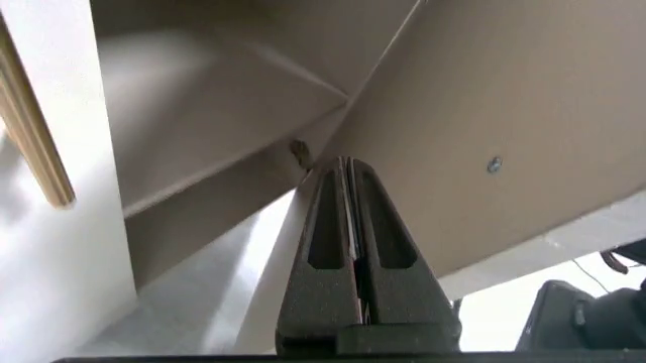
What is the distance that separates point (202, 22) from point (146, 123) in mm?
201

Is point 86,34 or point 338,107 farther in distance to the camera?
point 338,107

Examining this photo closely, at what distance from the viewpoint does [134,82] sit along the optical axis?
0.360 m

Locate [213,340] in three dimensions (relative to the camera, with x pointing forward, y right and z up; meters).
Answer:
(0.621, -0.200, -0.293)

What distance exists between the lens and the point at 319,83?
0.501 meters

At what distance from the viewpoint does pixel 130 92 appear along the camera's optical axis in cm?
35.1

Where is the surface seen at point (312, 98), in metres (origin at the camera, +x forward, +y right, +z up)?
(0.476, -0.011, 0.125)

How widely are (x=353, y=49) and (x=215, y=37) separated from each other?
0.193 meters

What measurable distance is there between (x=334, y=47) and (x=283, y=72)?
85 mm

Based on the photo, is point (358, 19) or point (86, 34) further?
point (358, 19)

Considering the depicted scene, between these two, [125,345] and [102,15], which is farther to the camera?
[125,345]

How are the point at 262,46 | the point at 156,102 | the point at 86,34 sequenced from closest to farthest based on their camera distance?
1. the point at 86,34
2. the point at 156,102
3. the point at 262,46

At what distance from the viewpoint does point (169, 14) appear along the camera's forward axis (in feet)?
1.444

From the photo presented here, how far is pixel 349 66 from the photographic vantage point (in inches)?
19.24

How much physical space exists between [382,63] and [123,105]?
0.326 meters

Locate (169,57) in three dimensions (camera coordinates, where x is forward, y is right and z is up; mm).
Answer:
(400, -183, 154)

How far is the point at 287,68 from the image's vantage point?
19.06 inches

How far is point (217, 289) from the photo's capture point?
0.669 metres

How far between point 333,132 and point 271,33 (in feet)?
0.593

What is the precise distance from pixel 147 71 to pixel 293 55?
0.212m

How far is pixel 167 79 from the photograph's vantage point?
382mm

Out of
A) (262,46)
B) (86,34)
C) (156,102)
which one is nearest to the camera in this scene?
(86,34)

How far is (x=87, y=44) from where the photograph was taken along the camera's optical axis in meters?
0.135
